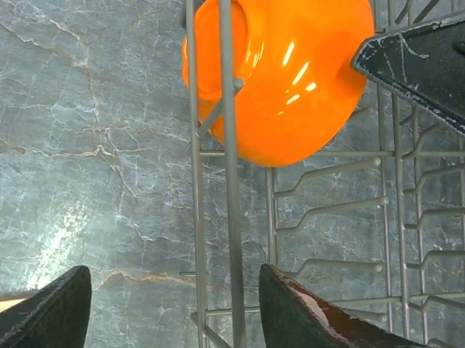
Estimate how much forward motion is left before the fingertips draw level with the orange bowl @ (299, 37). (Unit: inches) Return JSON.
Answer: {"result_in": 4.4}
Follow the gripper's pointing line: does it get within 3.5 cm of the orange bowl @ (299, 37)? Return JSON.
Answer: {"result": false}
